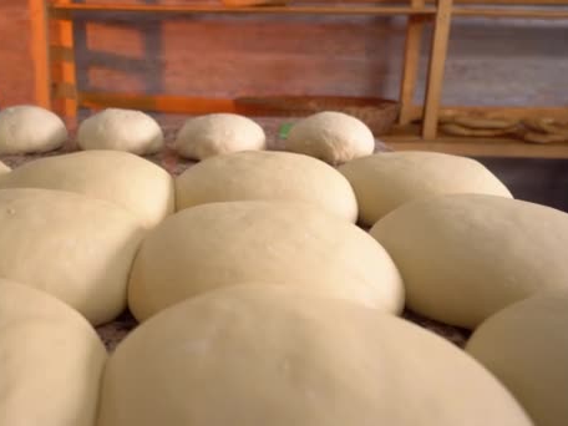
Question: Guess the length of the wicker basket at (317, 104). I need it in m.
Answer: 0.4 m

